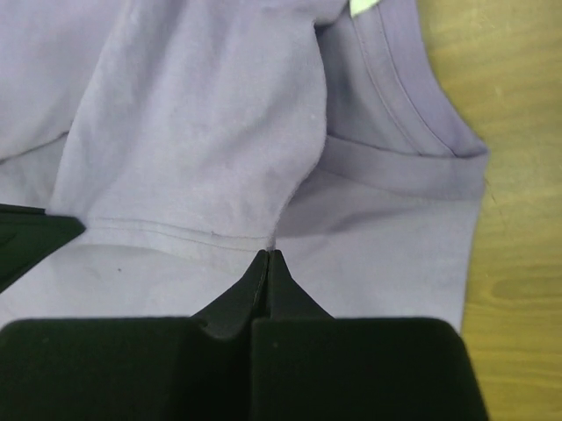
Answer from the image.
How far would I have to move to get from pixel (262,94) to pixel (176,74) in a straight line (millimeters)? No need to be exact. Return JSON.
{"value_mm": 57}
Could you tell me how far apart pixel (537,324) and pixel (503,281) really are (millimeters)? No need to be exact. Return JSON.
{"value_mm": 31}
What's the range from the camera to pixel (503,281) (millimeters)? No need to be exact. Return JSON.
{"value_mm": 188}
distance pixel (523,265) and pixel (272,126)
(in millimeters) No need to be exact. Return JSON.
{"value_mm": 152}
